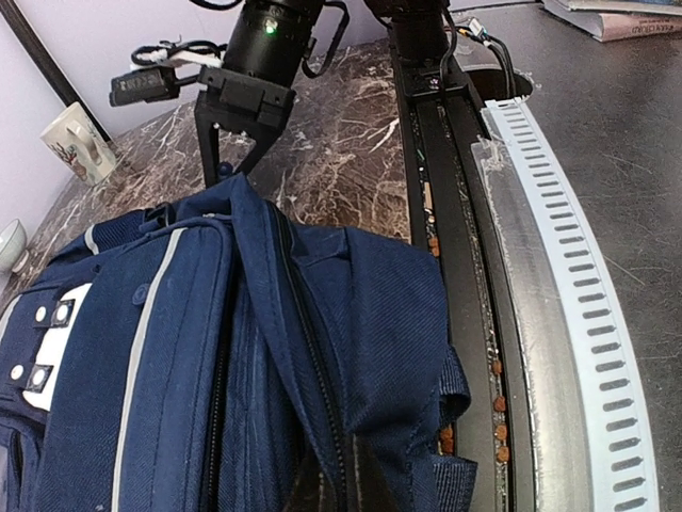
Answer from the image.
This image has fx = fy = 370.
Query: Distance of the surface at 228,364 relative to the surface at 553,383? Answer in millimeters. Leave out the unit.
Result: 161
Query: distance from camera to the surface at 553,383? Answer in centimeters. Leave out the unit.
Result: 16.1
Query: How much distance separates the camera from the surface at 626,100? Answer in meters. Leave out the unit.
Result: 0.258
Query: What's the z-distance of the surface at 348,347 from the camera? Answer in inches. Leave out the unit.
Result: 4.2
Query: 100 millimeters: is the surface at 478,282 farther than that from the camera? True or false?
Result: True.
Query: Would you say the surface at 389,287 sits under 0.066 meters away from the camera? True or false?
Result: False.
